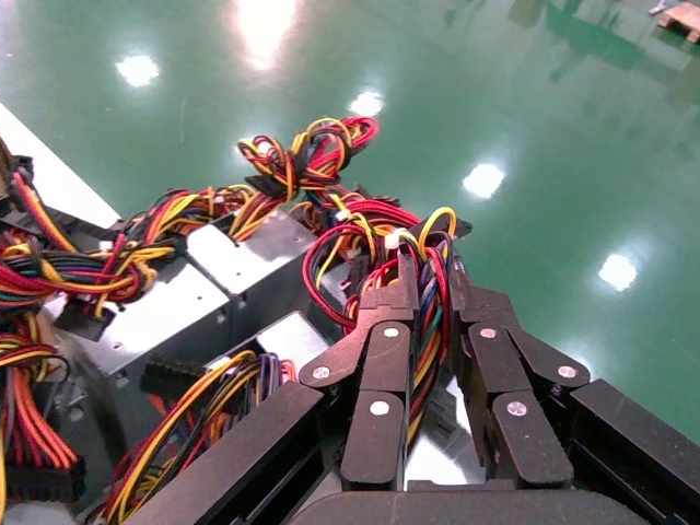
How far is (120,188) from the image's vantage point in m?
1.75

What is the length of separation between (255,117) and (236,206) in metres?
1.93

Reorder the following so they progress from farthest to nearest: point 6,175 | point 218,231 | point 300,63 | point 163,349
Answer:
point 300,63, point 6,175, point 218,231, point 163,349

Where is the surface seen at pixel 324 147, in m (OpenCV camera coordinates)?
(-0.019, -0.089, 0.374)

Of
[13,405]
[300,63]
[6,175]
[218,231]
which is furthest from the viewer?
[300,63]

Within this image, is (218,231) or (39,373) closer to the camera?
(39,373)

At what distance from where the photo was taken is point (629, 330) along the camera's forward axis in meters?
1.54

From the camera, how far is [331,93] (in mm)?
2376

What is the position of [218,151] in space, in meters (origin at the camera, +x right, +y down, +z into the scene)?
(-0.522, -0.446, 1.980)

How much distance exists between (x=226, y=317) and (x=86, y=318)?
0.09m

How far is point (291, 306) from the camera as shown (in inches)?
14.22

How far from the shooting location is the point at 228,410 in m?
0.24

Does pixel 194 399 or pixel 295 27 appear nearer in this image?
pixel 194 399

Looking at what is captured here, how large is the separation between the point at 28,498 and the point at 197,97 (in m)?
2.21

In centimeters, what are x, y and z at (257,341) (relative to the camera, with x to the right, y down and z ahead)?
(-5.3, 4.6, 28.4)

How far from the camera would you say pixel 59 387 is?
0.24 metres

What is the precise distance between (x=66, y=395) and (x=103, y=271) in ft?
0.21

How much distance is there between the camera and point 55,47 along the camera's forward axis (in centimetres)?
222.3

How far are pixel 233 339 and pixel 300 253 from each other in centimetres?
7.3

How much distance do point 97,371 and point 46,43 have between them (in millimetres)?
2519

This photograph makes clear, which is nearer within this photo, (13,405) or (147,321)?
(13,405)

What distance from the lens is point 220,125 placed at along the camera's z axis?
6.870ft

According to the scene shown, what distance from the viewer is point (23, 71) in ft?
6.78
